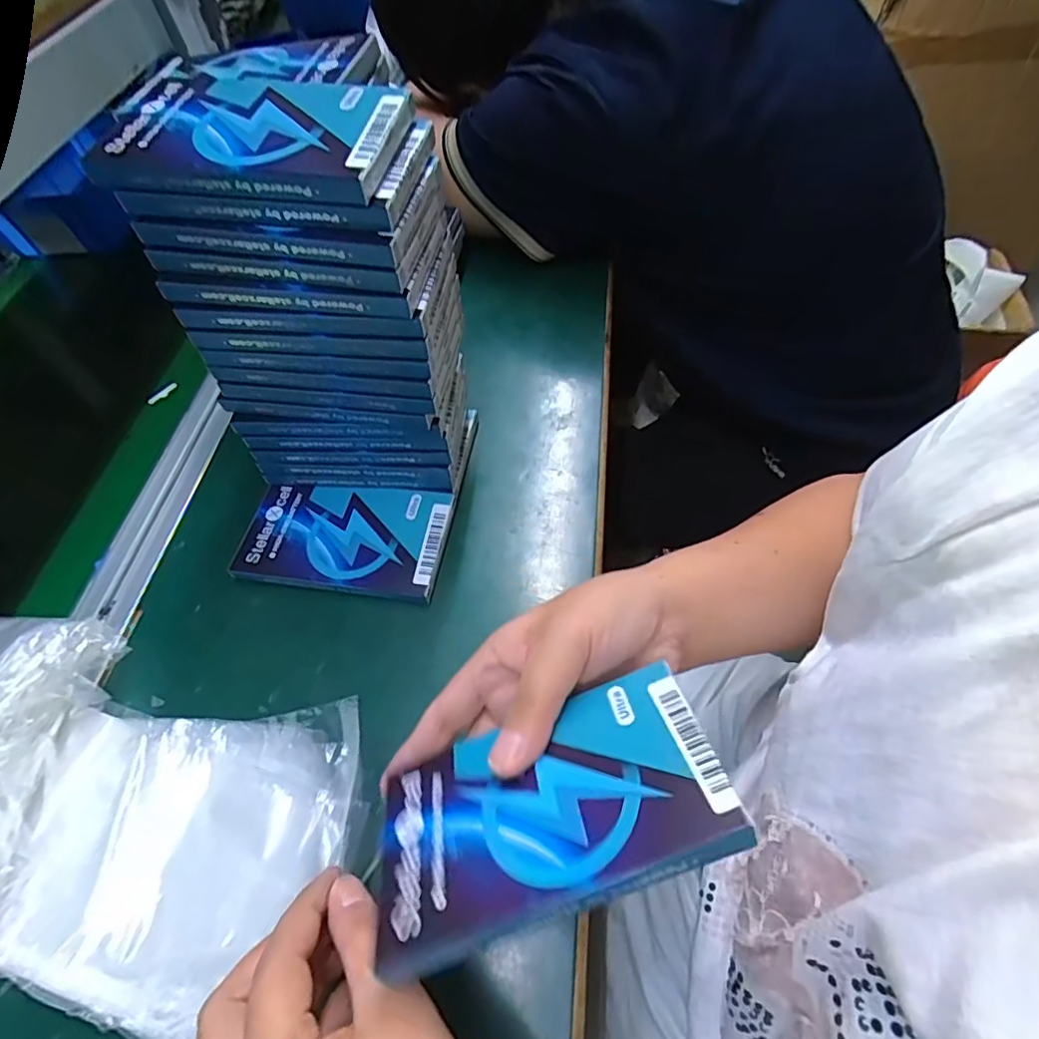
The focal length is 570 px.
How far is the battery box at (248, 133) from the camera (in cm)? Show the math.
Edge pixels: (109, 129), (397, 148)
Physical size ≈ 13.4 cm
Apparent size = √((397 - 109)² + (148 - 129)²) = 289 px
Distance from the camera = focal length · physical size / apparent size = 570 · 13.4 / 289 = 26.4 cm
